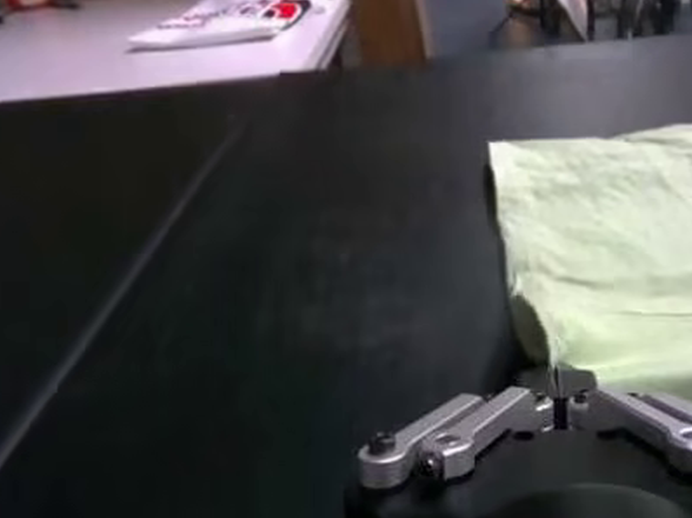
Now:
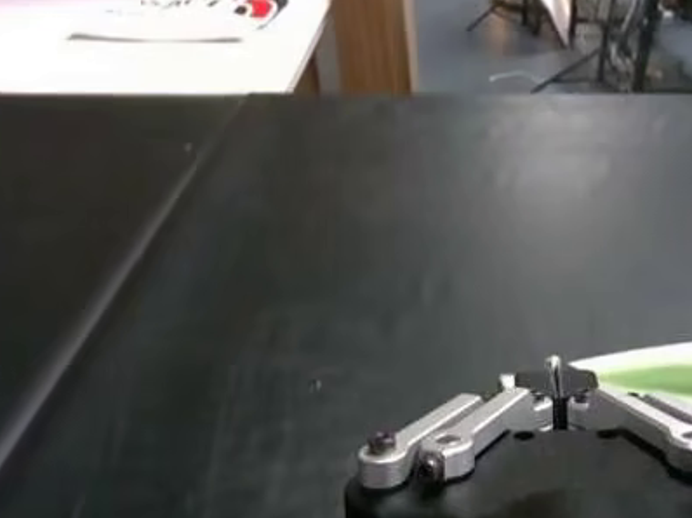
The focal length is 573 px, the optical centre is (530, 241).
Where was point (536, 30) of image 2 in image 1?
[555, 30]
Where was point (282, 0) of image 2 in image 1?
[306, 3]
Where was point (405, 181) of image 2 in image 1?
[417, 122]
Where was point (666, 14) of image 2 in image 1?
[684, 1]
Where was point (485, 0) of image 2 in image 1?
[504, 8]
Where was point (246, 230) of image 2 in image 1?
[283, 167]
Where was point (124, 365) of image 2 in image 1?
[191, 260]
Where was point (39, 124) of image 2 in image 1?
[110, 112]
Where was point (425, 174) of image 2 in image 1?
[434, 115]
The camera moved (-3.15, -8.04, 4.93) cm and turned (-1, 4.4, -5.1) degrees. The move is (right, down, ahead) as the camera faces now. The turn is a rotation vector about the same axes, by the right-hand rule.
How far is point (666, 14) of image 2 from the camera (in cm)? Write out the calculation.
Same point in image 1: (684, 1)
Lens distortion: small
Without the rotation = (684, 1) rotated by (1, -4.4, 5.1) degrees = (659, 6)
Disparity in y = 6 - 14 = -8 px, too small to triangulate
Depth by eye ≈ 369.9 cm
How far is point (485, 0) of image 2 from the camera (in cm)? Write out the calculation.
Same point in image 1: (504, 8)
Lens distortion: small
Without the rotation = (504, 8) rotated by (1, -4.4, 5.1) degrees = (481, -8)
Disparity in y = -8 - 0 = -8 px, too small to triangulate
Depth by eye ≈ 372.2 cm
